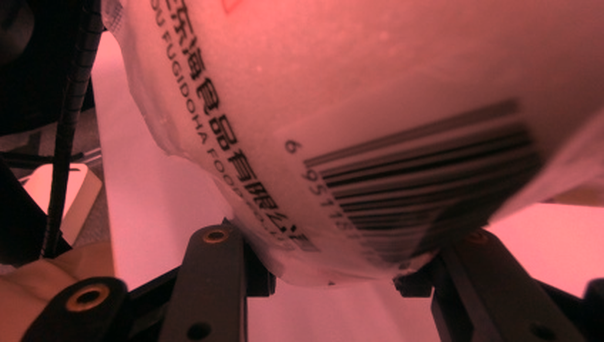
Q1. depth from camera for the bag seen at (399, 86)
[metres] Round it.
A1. about 0.04 m

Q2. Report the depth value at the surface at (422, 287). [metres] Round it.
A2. about 0.08 m

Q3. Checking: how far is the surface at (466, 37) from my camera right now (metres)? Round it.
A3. about 0.03 m

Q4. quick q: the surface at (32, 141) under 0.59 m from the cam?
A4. no

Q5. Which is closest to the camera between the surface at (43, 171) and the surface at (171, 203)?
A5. the surface at (171, 203)

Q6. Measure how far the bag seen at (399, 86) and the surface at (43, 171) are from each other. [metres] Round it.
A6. about 1.35 m

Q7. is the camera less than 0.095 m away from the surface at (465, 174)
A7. yes

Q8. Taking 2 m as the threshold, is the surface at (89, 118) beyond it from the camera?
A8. no

